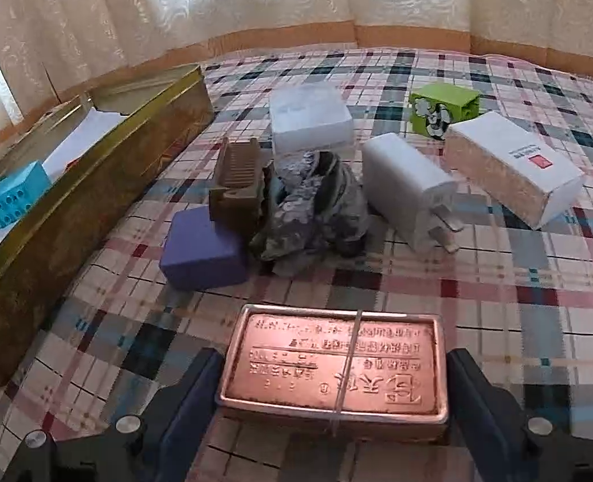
### Which is nearer to us in this shot, the surface at (316,17) or the surface at (58,189)?
the surface at (58,189)

### If I'm looking through this camera, how far away is the surface at (505,337), in centimeters?
11.7 centimeters

### distance camera the surface at (117,179)
Give it in centimeters.
21.2 centimeters

### Give the depth of the surface at (207,29) relative to the camera. Give it in centimeters.
43.9 centimeters

### nearer the camera? the surface at (202,459) or the surface at (482,433)
the surface at (482,433)

